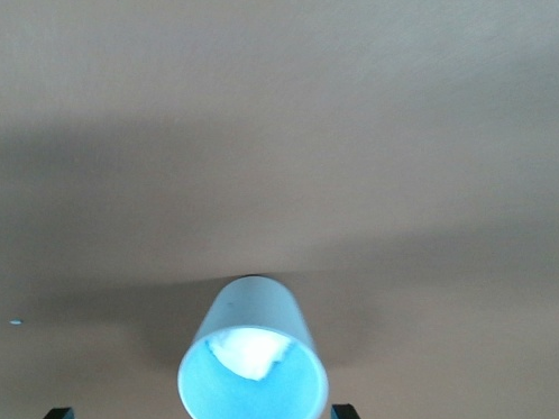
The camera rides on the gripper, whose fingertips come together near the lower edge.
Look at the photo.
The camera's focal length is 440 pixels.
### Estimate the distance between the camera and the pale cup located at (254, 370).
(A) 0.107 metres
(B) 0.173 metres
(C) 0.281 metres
C

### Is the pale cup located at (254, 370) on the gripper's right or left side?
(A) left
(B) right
B

